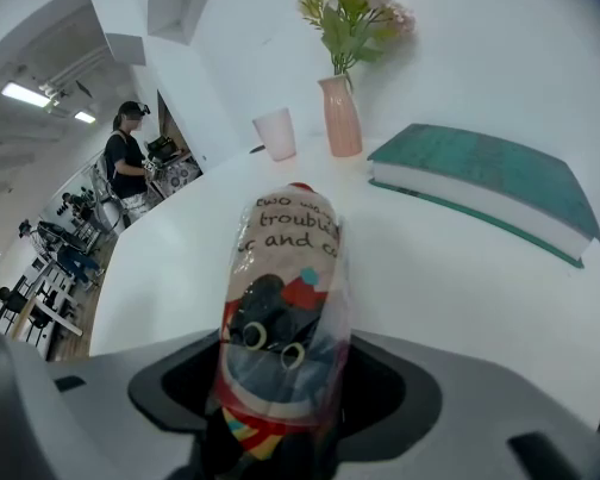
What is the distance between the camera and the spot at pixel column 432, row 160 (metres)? 0.17 metres
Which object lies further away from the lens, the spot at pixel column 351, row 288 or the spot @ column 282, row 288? The spot at pixel column 351, row 288
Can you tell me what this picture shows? A wide-angle view from a gripper over a white table shows a printed cartoon item up close, with a pink vase of flowers, a pinkish cup and a thick green book behind it, and people in a workspace off to the left.
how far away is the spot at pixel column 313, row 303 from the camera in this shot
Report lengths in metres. 0.08 metres
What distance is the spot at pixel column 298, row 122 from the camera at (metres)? 0.47 metres
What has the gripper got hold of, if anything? It appears to be holding an upright, plastic-wrapped item printed with words and a dark cartoon character in a red hat.
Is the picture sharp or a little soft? A little soft and hazy
